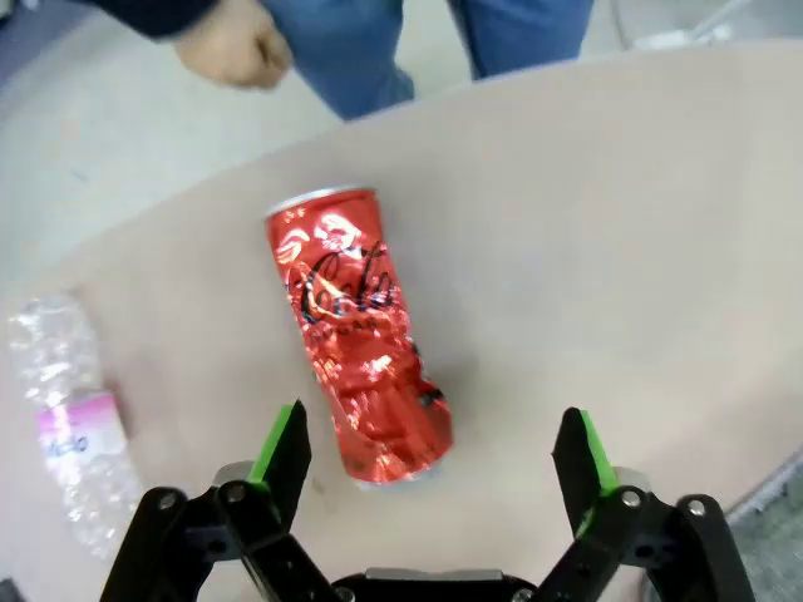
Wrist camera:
The red can is approximately 4 cm in width.
Based on the photo, the length of the red can is estimated at 12 cm.
Looking through the camera, the red can is about 18 cm away.
